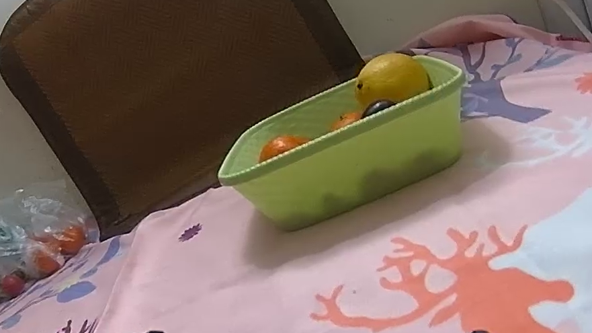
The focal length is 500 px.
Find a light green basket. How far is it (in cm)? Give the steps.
Position in the image: (361, 162)
Opposite edges: (239, 191), (459, 99)
Apparent size = √((459 − 239)² + (191 − 99)²) = 238 px
Physical size ≈ 14.3 cm
Depth = focal length × physical size / apparent size = 500 × 14.3 / 238 = 30.0 cm
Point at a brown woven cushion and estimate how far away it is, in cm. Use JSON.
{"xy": [190, 25], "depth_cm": 52.5}
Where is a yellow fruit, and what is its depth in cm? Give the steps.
Position in the image: (395, 77)
Opposite edges: (357, 83), (426, 73)
Apparent size = √((426 − 357)² + (83 − 73)²) = 70 px
Physical size ≈ 5.4 cm
Depth = focal length × physical size / apparent size = 500 × 5.4 / 70 = 38.6 cm
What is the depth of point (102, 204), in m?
0.600
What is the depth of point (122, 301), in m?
0.333
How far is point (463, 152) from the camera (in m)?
0.313
